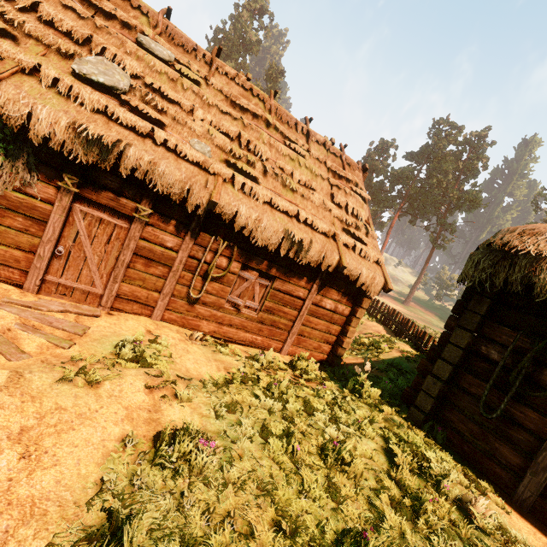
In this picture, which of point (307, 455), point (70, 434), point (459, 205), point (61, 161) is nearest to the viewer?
point (70, 434)

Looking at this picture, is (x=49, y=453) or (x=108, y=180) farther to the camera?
(x=108, y=180)

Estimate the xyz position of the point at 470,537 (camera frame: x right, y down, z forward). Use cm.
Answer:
(235, 315, 327)

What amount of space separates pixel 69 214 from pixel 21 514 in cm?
541

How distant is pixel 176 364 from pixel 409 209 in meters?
61.4

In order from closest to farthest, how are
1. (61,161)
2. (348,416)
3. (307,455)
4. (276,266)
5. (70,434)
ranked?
(70,434) → (307,455) → (348,416) → (61,161) → (276,266)

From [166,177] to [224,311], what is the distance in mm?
3688

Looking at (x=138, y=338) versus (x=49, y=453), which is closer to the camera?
(x=49, y=453)

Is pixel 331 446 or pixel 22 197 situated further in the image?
pixel 22 197

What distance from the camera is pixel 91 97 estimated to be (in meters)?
5.37

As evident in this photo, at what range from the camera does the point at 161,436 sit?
116 inches

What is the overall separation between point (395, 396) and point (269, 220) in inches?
204

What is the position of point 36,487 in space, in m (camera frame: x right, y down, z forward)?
(-1.95, 1.76, 2.25)

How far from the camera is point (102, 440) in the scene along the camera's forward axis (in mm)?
2863

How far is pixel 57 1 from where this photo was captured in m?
6.16

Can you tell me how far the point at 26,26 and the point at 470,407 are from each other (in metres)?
11.3

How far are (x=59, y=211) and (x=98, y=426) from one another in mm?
4604

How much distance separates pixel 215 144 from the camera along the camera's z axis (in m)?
7.18

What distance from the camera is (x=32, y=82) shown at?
4.99 m

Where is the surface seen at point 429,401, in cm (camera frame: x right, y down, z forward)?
(310, 254, 543)

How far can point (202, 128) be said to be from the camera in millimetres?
7008

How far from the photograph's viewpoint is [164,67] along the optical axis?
7.19 metres

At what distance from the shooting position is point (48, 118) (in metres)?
4.88
